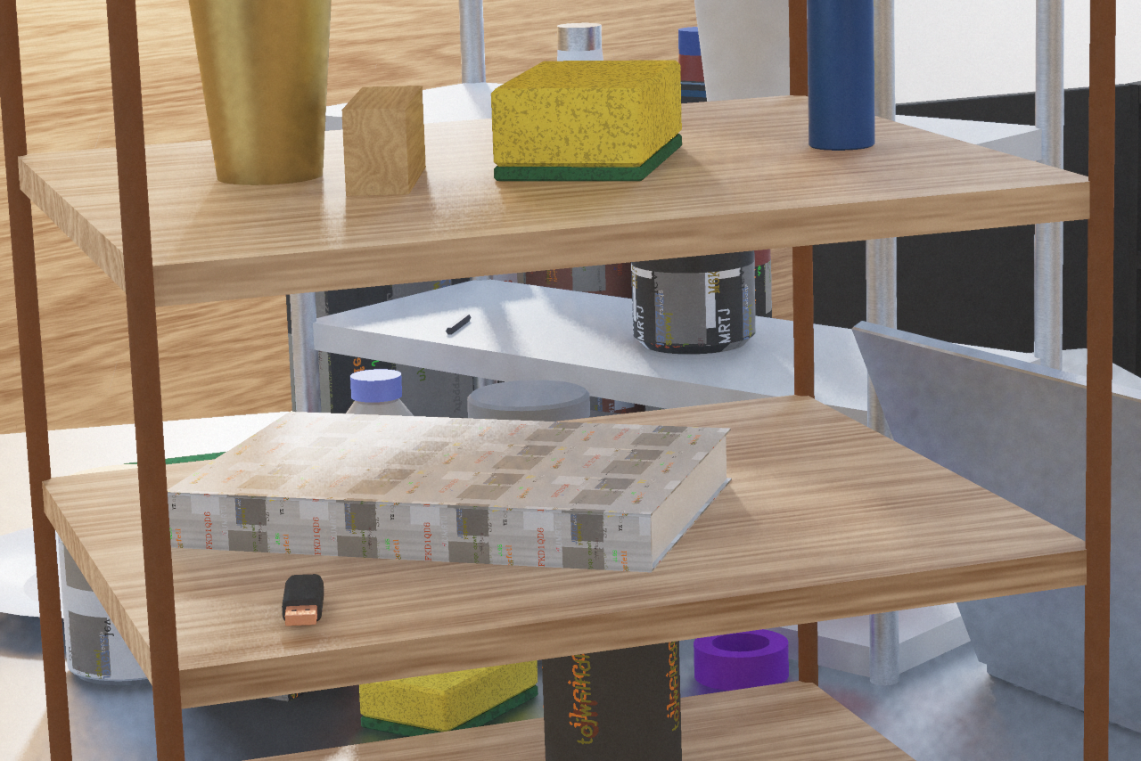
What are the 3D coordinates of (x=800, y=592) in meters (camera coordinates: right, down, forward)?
(0.093, 0.086, 1.181)

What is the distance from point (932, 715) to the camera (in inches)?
60.20

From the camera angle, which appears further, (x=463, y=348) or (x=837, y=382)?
(x=463, y=348)

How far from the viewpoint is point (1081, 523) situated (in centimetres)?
142.5

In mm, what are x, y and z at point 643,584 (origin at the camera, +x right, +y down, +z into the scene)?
(30, 83, 1192)

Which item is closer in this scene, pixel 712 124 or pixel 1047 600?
pixel 712 124

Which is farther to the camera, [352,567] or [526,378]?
[526,378]

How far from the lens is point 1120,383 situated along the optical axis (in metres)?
2.249

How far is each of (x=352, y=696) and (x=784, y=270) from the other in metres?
3.958

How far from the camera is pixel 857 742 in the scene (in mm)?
1449

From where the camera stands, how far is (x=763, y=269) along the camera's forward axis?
194.8 cm

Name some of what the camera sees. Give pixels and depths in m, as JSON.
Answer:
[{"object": "block", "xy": [383, 140], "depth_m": 1.203}]

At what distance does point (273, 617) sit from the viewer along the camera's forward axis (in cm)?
116.4

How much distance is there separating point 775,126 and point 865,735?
31.5cm

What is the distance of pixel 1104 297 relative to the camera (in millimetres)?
1192

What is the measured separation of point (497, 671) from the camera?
1.543 meters

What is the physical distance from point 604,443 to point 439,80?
3.555 metres

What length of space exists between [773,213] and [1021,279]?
1.716 meters
